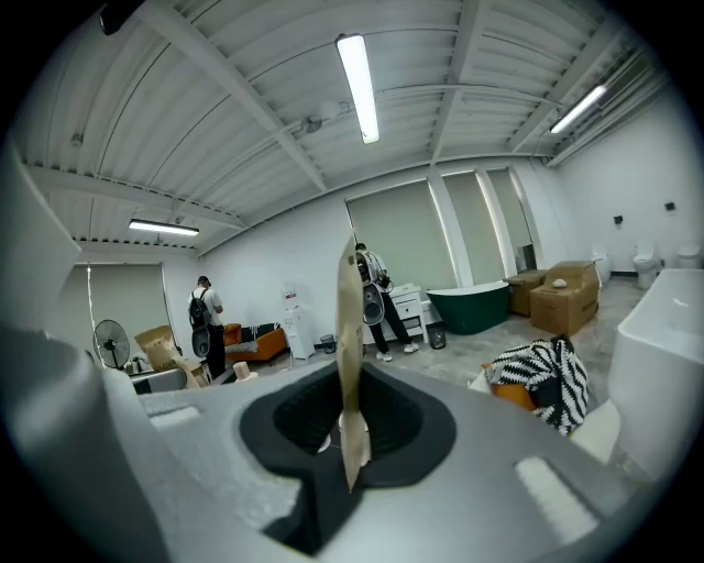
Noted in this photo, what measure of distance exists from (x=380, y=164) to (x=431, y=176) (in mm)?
999

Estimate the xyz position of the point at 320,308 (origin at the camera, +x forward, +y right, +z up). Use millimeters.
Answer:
(3047, -597, -526)

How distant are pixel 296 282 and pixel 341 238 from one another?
1211 millimetres

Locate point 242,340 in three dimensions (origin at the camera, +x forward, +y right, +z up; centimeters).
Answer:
(326.1, -250.8, -136.9)

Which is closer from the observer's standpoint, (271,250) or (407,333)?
(407,333)

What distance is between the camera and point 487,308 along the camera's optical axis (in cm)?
190.6

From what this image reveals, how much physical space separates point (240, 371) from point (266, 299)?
336.2 cm

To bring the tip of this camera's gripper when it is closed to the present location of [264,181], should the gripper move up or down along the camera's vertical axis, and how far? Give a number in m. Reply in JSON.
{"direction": "up", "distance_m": 1.637}

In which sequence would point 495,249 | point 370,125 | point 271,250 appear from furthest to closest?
point 271,250 → point 495,249 → point 370,125

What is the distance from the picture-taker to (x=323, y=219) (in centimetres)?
302.3

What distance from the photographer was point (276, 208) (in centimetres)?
295.5

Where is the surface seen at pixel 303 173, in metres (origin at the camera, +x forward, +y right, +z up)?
(2.362, -0.803, 1.743)

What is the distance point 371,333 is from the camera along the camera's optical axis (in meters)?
2.31

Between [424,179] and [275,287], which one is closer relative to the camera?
[424,179]

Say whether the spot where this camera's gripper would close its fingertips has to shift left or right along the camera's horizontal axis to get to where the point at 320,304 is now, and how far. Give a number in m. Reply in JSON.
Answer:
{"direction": "left", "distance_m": 0.589}

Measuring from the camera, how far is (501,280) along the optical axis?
2.43 m

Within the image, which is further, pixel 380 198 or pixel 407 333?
pixel 380 198

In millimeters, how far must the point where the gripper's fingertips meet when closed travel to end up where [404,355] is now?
2245

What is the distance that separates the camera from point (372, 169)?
253.7cm

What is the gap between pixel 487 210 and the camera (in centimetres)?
246.3

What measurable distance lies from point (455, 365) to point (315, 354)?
224.5 centimetres

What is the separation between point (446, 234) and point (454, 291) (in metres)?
1.05

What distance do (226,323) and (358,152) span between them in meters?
4.66

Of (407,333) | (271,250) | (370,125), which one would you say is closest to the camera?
(370,125)

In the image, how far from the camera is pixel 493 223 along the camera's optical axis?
8.051 ft

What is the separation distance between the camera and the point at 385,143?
206.9 centimetres

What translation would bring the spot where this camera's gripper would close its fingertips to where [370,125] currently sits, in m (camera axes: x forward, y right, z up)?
(1.227, 0.188, 1.642)
